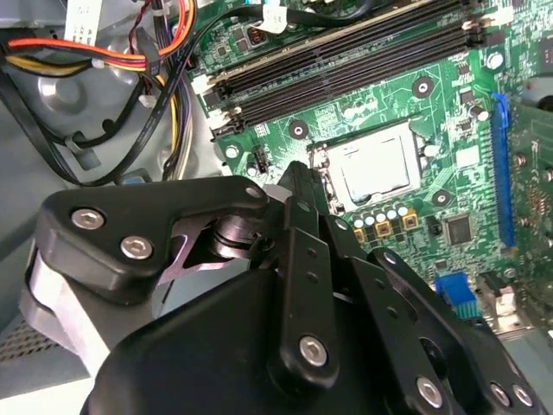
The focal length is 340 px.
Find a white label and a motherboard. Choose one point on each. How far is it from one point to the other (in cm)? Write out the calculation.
White label: at (83, 12), depth ≈ 15.0 cm
Motherboard: at (398, 103), depth ≈ 20.1 cm
Offset in the image plane ≈ 16.0 cm
Depth offset = 20.1 - 15.0 = 5.1 cm
Distance = sqrt(offset in the image plane^2 + depth offset^2) = sqrt(16.0^2 + 5.1^2) = 16.8 cm
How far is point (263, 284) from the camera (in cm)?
8.4
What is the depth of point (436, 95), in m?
0.198
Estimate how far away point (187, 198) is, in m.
0.096
